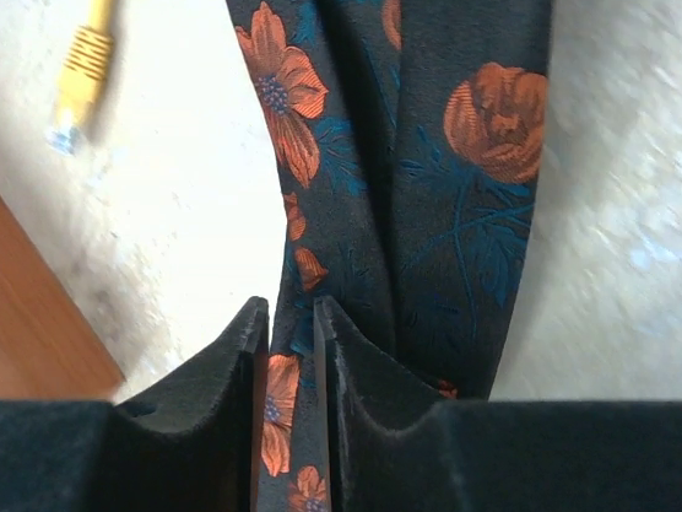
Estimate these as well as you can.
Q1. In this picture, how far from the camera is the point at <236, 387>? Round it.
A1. 9 cm

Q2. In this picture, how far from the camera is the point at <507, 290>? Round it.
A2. 13 cm

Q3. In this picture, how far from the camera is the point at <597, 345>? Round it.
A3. 13 cm

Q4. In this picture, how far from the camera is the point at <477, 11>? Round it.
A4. 12 cm

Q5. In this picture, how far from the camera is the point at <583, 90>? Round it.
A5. 12 cm

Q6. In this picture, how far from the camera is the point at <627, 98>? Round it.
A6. 11 cm

